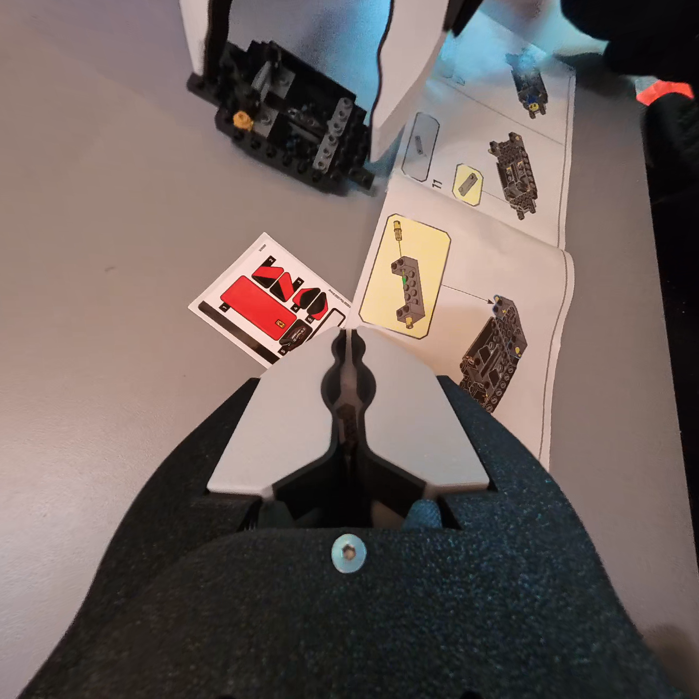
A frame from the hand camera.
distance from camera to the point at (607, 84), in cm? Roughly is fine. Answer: around 26 centimeters
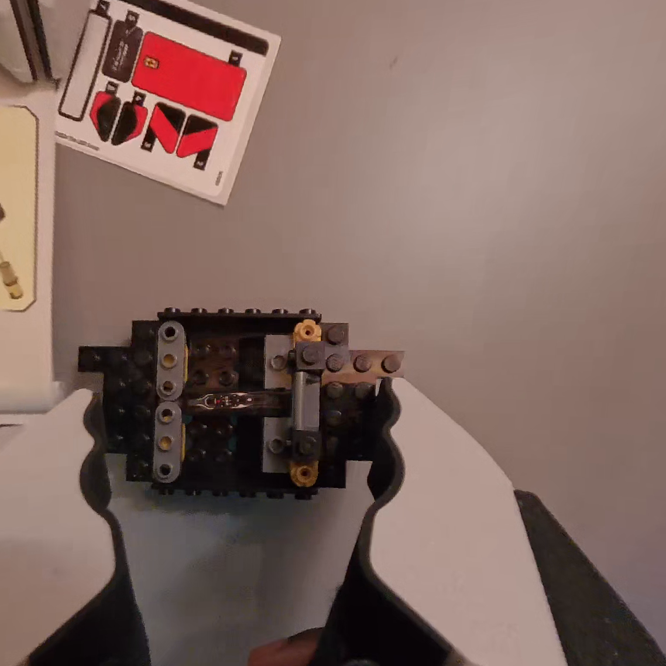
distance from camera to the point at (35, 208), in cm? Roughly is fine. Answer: around 14 centimeters
